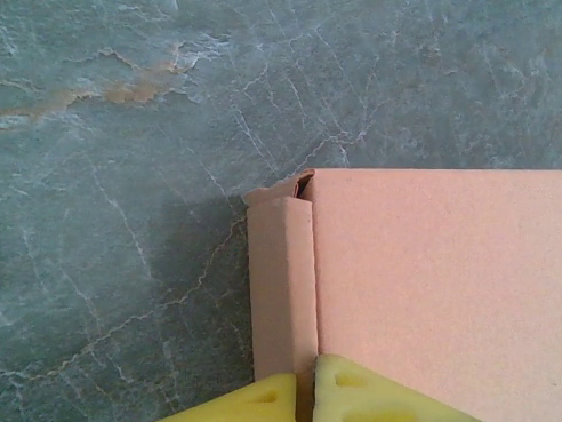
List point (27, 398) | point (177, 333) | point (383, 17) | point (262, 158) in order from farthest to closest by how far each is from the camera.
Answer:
point (383, 17) > point (262, 158) > point (177, 333) > point (27, 398)

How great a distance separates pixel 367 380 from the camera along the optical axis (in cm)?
7.8

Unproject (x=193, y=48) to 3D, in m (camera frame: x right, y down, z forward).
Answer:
(-0.024, -0.045, 0.126)

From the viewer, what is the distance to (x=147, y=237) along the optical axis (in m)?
0.114

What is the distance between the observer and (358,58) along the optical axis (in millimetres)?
168

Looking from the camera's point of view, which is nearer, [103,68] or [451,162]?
[103,68]

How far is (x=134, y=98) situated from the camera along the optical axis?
115 mm

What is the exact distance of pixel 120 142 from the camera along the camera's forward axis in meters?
0.112

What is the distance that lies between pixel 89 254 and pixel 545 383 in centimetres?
12.7

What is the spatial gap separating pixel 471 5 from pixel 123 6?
0.183 m

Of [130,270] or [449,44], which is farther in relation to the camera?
[449,44]

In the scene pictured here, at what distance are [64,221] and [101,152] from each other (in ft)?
0.060

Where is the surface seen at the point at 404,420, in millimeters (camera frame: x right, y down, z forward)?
(19, 32, 68)

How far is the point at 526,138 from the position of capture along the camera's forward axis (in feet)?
0.825

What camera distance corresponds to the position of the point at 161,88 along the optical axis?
11.9 cm

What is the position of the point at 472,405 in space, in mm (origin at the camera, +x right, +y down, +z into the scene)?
(49, 50, 112)

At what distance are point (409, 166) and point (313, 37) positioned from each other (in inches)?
2.55

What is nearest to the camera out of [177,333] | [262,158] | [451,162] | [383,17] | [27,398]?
[27,398]

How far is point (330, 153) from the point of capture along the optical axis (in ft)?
0.509

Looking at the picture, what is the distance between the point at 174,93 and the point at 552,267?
11.6 cm

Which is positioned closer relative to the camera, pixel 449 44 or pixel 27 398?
pixel 27 398

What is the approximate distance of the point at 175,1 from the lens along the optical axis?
12.4 centimetres

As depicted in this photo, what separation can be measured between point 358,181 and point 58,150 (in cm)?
6.8
